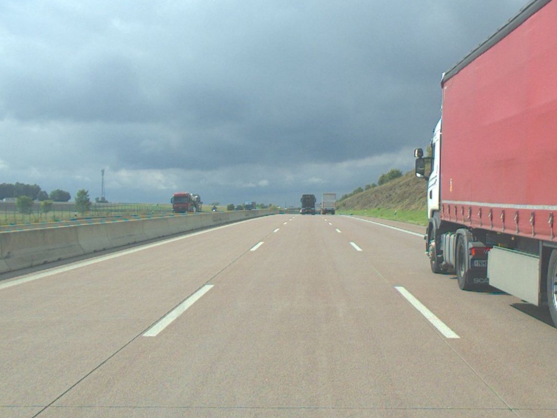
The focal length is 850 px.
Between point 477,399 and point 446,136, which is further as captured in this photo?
point 446,136

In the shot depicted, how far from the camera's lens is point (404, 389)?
6.96 metres

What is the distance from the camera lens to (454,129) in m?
16.3

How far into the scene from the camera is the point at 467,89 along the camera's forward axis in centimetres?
1501

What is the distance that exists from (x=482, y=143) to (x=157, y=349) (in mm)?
6774

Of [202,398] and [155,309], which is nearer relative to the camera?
[202,398]

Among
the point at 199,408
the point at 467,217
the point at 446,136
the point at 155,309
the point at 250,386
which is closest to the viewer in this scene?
the point at 199,408

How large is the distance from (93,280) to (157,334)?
706 centimetres

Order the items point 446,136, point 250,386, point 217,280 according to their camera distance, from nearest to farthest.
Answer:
point 250,386 → point 217,280 → point 446,136

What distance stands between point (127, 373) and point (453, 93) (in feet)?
34.7

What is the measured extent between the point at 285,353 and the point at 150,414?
2.74 metres

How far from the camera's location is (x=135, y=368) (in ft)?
25.9

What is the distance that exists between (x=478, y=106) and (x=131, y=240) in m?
19.1

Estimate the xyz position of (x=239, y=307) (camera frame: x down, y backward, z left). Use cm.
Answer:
(136, -1243, 57)

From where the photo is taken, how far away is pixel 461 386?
715 cm

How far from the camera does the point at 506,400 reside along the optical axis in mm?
6619

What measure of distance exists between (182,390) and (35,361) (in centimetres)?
210

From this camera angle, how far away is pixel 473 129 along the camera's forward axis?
566 inches

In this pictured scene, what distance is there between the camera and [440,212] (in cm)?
1837

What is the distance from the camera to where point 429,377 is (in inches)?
294

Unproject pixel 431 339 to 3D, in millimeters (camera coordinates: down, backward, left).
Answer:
(1404, -9502, -1727)

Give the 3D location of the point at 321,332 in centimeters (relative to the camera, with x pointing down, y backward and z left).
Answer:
(140, -1010, -52)

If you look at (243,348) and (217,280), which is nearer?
(243,348)
